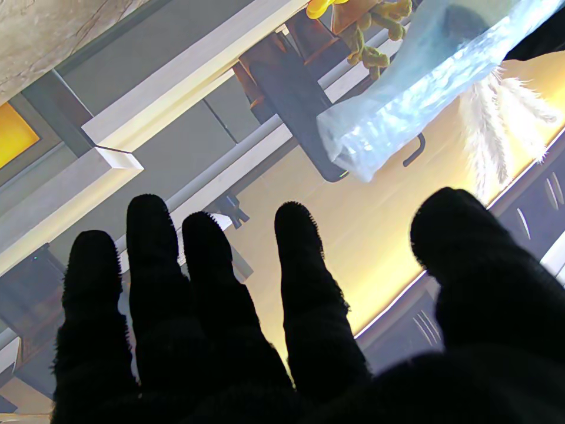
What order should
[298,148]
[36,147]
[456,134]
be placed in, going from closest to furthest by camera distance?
[36,147] → [298,148] → [456,134]

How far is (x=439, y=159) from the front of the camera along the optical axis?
627mm

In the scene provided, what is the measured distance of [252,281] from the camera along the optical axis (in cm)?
52.5

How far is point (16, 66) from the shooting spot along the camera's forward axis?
0.33m

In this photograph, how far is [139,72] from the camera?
17.48 inches

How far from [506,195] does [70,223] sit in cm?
79.3

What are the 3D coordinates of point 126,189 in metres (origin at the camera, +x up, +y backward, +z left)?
(0.033, -0.450, 0.231)

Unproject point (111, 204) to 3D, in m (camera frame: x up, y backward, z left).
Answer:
(0.012, -0.445, 0.251)

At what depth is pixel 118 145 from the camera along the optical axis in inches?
17.40

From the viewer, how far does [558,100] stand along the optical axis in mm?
725

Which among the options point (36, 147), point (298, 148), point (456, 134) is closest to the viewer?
point (36, 147)

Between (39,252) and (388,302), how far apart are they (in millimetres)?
581

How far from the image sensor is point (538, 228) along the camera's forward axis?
0.73 m

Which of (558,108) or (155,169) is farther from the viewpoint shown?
(558,108)

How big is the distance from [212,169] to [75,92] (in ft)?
0.72

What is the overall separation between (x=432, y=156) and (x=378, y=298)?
27.5 centimetres

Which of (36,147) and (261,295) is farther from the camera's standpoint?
(261,295)

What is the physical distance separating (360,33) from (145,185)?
1.404ft

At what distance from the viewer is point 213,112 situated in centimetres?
48.1

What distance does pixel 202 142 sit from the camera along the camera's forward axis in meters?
0.48

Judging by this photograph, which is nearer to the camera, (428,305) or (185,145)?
(185,145)

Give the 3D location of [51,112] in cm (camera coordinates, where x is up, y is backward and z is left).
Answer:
(13.8, -41.1, 32.1)

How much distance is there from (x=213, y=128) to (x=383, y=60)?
0.32 m
